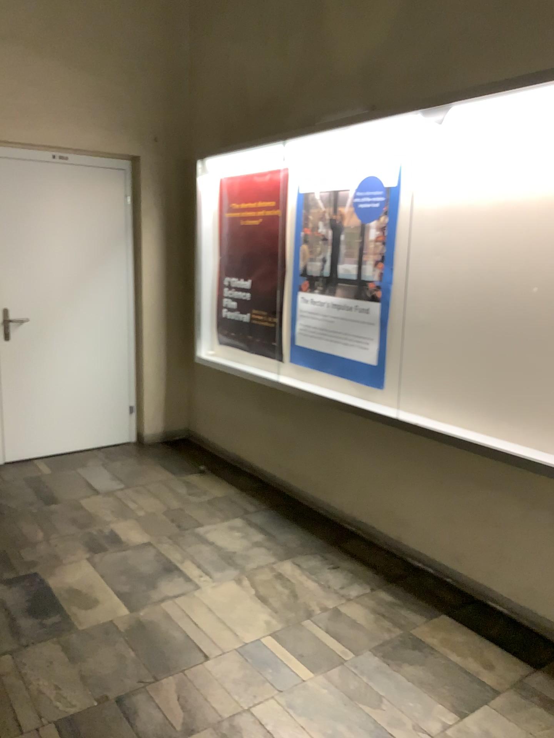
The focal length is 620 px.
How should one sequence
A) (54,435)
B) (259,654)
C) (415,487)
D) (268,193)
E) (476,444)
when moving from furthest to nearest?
(54,435) → (268,193) → (415,487) → (476,444) → (259,654)

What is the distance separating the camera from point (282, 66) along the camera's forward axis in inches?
146

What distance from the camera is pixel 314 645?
2475 mm

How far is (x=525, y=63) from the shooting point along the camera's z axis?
2.45 metres

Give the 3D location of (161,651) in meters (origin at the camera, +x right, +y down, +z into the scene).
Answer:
(-0.45, 1.14, 2.42)

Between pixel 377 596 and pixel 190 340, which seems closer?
pixel 377 596

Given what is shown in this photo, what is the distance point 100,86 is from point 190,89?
2.15 ft

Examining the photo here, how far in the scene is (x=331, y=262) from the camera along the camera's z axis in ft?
11.2

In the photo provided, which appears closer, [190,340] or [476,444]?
[476,444]

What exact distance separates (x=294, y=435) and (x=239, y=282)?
3.62 ft

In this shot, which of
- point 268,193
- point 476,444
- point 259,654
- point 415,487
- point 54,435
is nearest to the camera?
point 259,654

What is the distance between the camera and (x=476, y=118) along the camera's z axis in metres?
2.54

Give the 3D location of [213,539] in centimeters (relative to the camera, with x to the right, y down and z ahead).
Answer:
(-34, 97, 336)

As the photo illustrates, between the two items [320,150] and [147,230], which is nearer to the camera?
[320,150]

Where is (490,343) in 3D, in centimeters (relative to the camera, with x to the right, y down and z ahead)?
(91, -8, 263)

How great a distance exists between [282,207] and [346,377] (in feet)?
3.70

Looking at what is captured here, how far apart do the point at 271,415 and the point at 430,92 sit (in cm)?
214

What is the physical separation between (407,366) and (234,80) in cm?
239

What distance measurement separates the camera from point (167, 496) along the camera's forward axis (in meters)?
3.94

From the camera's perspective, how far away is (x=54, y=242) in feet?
14.5

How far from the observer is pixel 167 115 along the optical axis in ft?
15.2

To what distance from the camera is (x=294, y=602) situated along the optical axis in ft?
9.08

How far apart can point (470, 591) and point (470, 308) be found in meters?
1.28
